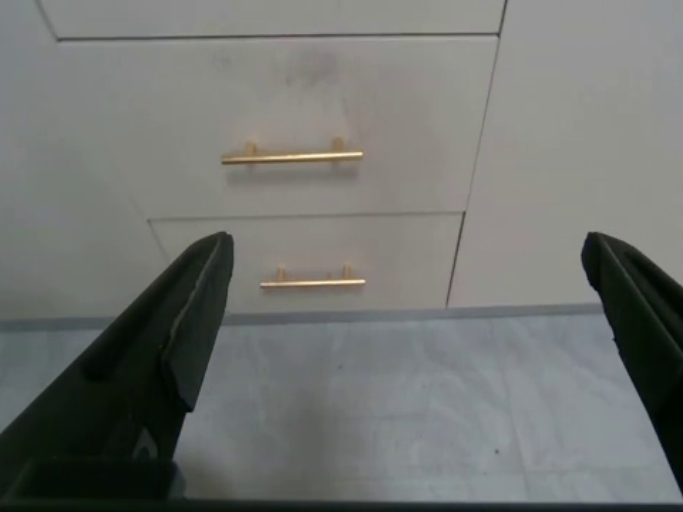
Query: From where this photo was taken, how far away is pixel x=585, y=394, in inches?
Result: 29.8 inches
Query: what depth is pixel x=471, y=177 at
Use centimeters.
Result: 52.4 centimeters
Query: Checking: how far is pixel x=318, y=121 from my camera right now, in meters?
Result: 0.474 meters
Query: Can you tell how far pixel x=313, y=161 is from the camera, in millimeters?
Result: 496 millimeters
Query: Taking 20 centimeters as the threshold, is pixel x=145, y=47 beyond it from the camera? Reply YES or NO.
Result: YES
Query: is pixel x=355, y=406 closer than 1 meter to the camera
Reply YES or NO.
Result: YES
